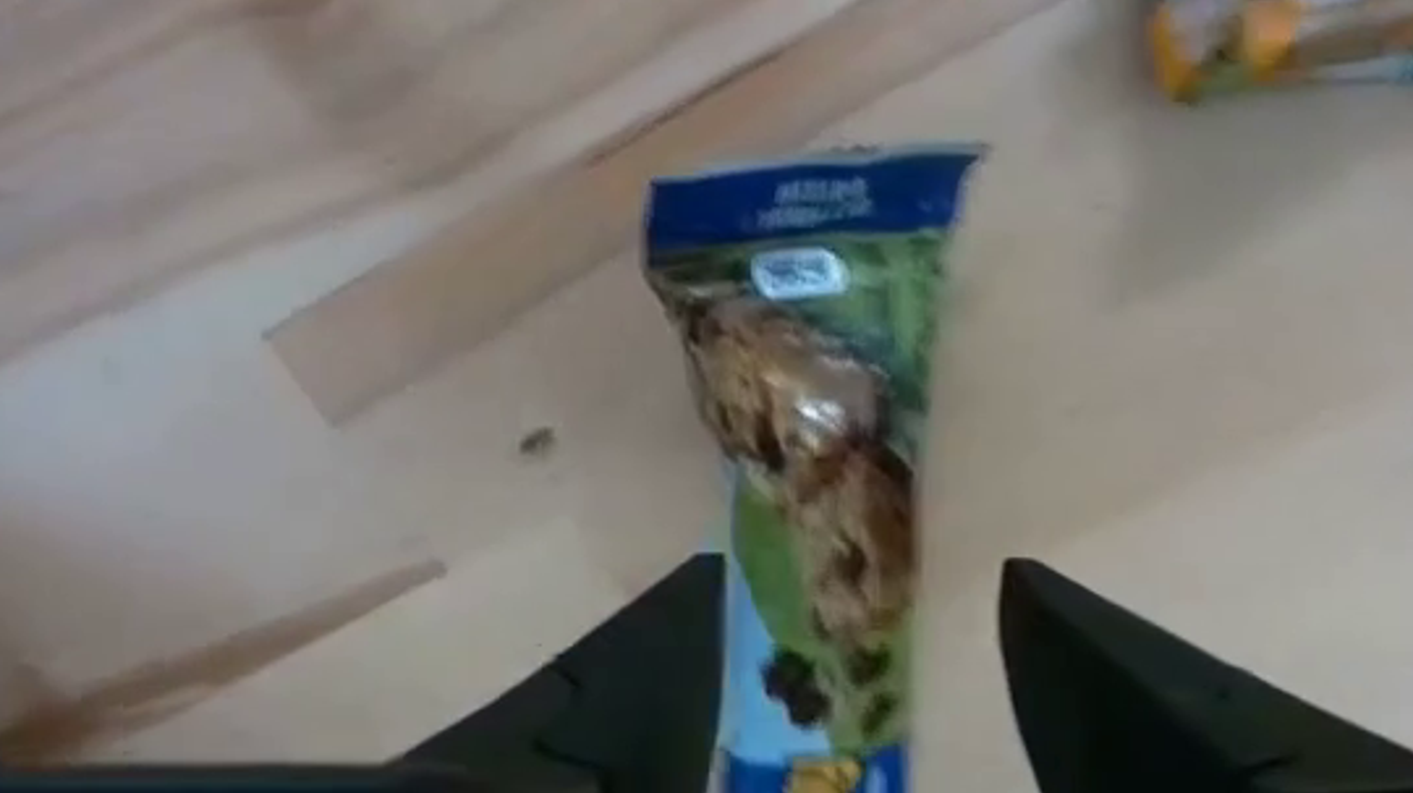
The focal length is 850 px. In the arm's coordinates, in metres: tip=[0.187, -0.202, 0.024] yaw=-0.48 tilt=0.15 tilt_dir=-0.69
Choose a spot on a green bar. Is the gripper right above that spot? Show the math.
Green bar: at (807, 501)
Spot straight below the gripper: (877, 603)
Offset right in the picture ≈ -0.009 m
Offset up in the picture ≈ 0.018 m
Picture right, in the arm's axes = (cos(yaw), sin(yaw)) = (cos(-0.48), sin(-0.48)) = (0.887, -0.462)
Picture up, in the arm's axes = (-sin(yaw), cos(yaw)) = (0.462, 0.887)
Move = offset right · picture right + offset up · picture up = -0.009 · (0.887, -0.462) + 0.018 · (0.462, 0.887) = (0.000, 0.020) m
Target = tip + move = (0.187, -0.202) + (0.000, 0.020) = (0.187, -0.182) m
Distance to move = √(0.000² + 0.020²) = 0.02000 m
Lined up (within 0.02 m)? 0.02000 ≥ 0.02, so no
